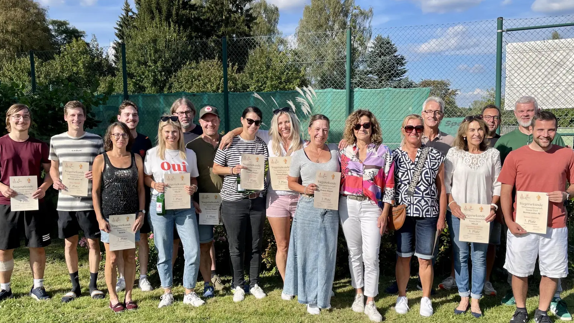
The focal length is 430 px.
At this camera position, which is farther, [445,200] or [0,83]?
[0,83]

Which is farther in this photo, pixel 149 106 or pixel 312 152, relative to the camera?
pixel 149 106

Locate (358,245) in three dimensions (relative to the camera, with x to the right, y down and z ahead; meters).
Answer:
(0.65, 0.75, 3.90)

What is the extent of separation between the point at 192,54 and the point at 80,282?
19.4 feet

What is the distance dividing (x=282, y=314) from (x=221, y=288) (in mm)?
906

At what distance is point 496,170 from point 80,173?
3.84m

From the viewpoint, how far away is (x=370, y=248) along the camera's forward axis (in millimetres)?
3823

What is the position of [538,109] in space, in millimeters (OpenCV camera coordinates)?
(2441, -509, 4209)

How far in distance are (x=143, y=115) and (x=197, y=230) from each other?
20.6 feet

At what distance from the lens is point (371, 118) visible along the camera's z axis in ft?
12.7

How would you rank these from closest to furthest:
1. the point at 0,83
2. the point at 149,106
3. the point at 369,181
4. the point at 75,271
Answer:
1. the point at 369,181
2. the point at 75,271
3. the point at 0,83
4. the point at 149,106

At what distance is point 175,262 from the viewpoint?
4883 mm

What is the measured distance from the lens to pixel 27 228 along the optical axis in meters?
4.29

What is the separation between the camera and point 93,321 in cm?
386

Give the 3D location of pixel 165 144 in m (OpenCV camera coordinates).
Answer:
(-1.15, -0.16, 4.05)

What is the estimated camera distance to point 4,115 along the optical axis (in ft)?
21.5

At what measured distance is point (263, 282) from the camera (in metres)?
4.96

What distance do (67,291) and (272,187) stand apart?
8.49 feet

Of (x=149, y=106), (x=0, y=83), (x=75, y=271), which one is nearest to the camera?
(x=75, y=271)

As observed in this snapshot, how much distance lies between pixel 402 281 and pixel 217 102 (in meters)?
6.28

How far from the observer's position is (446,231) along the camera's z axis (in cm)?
499
